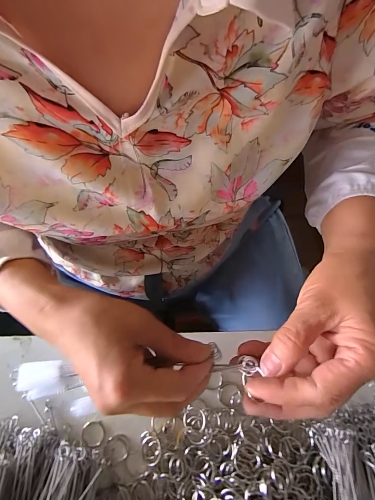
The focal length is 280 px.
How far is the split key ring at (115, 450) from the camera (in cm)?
29.4
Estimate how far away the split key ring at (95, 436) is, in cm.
29.8
